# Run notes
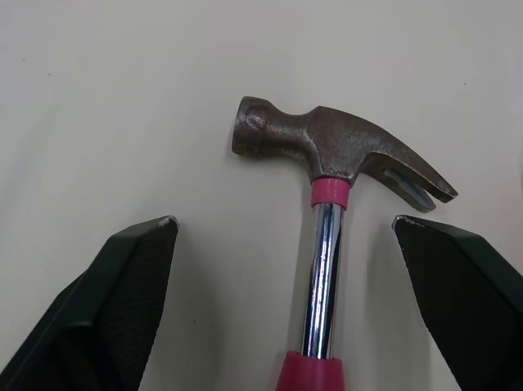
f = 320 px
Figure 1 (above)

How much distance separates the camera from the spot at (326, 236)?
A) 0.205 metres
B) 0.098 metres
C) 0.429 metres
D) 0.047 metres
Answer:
B) 0.098 metres
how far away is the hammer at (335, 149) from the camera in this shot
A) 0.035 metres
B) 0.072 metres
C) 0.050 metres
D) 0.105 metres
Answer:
D) 0.105 metres
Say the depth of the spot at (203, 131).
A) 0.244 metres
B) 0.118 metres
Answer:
B) 0.118 metres
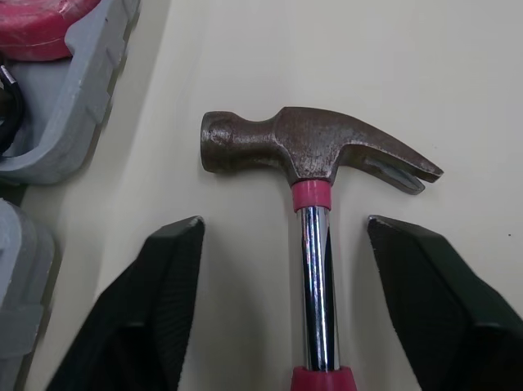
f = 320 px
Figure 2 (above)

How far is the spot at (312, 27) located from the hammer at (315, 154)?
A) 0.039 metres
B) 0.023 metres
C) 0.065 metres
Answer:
C) 0.065 metres
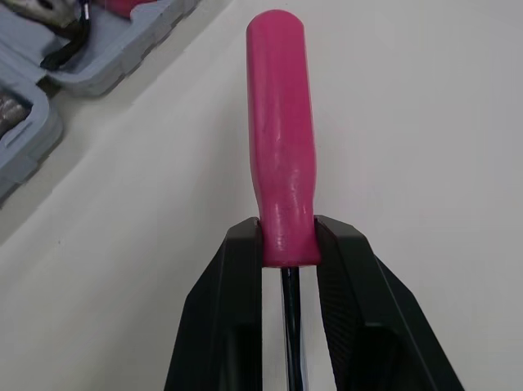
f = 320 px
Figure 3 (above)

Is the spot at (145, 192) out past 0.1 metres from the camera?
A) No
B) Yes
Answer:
B) Yes
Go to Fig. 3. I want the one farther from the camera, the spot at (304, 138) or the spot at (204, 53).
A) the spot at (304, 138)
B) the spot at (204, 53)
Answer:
B) the spot at (204, 53)
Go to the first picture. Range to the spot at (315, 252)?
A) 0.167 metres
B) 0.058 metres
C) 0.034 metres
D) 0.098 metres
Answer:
D) 0.098 metres
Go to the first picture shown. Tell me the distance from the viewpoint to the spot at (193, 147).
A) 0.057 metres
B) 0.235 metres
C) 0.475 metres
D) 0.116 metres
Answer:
D) 0.116 metres
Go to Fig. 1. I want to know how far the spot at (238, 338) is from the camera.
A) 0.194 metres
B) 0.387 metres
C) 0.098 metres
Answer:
C) 0.098 metres
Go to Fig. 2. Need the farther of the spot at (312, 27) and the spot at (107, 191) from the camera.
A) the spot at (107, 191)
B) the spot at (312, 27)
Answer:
B) the spot at (312, 27)
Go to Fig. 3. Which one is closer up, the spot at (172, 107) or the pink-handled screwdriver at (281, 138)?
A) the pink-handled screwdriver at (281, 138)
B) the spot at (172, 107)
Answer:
A) the pink-handled screwdriver at (281, 138)
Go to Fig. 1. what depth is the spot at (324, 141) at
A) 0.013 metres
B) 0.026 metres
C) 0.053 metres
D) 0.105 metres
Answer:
D) 0.105 metres
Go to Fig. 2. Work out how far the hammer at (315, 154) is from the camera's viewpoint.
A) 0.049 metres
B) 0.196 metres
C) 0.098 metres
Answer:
C) 0.098 metres
